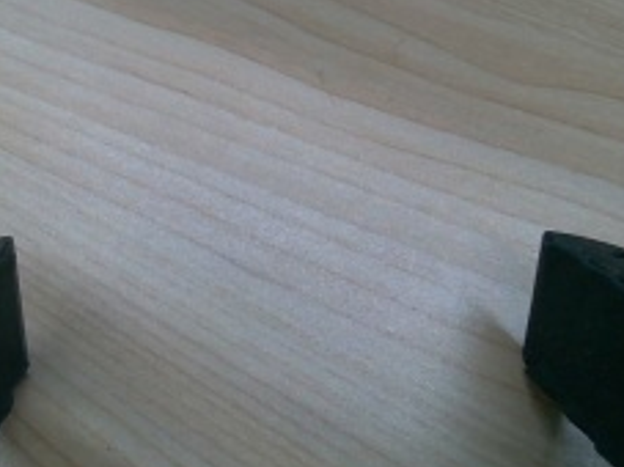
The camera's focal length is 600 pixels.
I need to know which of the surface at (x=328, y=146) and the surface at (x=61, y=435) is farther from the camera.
surface at (x=328, y=146)
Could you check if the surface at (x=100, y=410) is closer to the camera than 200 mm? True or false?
true
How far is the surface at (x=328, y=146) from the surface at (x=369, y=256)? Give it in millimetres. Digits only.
26
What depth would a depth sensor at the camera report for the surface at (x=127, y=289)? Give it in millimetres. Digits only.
107
